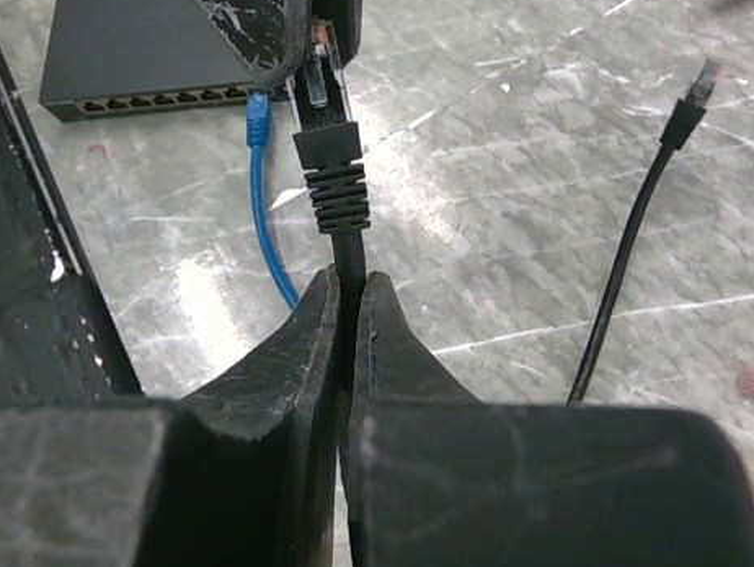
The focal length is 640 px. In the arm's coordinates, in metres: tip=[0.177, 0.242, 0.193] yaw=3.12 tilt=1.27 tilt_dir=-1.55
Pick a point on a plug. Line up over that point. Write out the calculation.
Plug: pixel (258, 121)
Going straight down, the gripper lands at: (353, 287)
Offset right in the image ≈ -0.083 m
Offset up in the image ≈ 0.142 m
Image right, in the arm's axes = (cos(yaw), sin(yaw)) = (cos(3.12), sin(3.12)) = (-1.000, 0.022)
Image up, in the arm's axes = (-sin(yaw), cos(yaw)) = (-0.022, -1.000)
Move = offset right × image right + offset up × image up = -0.083 × (-1.000, 0.022) + 0.142 × (-0.022, -1.000) = (0.080, -0.144) m
New position = tip + move = (0.177, 0.242) + (0.080, -0.144) = (0.257, 0.098) m
Distance to move = √(0.080² + (-0.144)²) = 0.165 m
Lined up before the move (within 0.02 m)? 0.165 ≥ 0.02, so no
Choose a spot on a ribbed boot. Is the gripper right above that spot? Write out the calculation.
Ribbed boot: pixel (335, 191)
Going straight down, the gripper lands at: (353, 287)
Offset right in the image ≈ 0.001 m
Offset up in the image ≈ 0.014 m
Image right, in the arm's axes = (cos(yaw), sin(yaw)) = (cos(3.12), sin(3.12)) = (-1.000, 0.022)
Image up, in the arm's axes = (-sin(yaw), cos(yaw)) = (-0.022, -1.000)
Move = offset right × image right + offset up × image up = 0.001 × (-1.000, 0.022) + 0.014 × (-0.022, -1.000) = (-0.001, -0.014) m
New position = tip + move = (0.177, 0.242) + (-0.001, -0.014) = (0.176, 0.228) m
Distance to move = √((-0.001)² + (-0.014)²) = 0.014 m
Lined up (within 0.02 m)? 0.014 < 0.02, so yes
